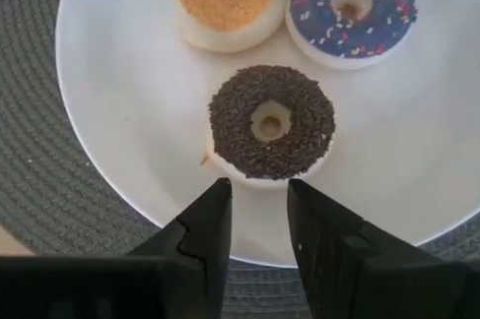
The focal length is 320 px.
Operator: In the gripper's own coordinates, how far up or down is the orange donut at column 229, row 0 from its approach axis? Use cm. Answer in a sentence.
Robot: To bring the jaws onto the orange donut at column 229, row 0 vertically in the wrist view, the gripper should travel 6.6 centimeters up.
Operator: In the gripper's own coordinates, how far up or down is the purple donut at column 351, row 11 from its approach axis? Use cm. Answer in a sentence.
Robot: To bring the jaws onto the purple donut at column 351, row 11 vertically in the wrist view, the gripper should travel 6.2 centimeters up.
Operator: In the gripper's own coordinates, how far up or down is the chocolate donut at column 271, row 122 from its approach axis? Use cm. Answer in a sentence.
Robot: To bring the jaws onto the chocolate donut at column 271, row 122 vertically in the wrist view, the gripper should travel 2.4 centimeters up.
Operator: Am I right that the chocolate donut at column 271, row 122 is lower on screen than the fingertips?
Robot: No.
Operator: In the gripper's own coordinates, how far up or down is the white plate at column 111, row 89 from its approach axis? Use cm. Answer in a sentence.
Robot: To bring the jaws onto the white plate at column 111, row 89 vertically in the wrist view, the gripper should travel 3.0 centimeters up.
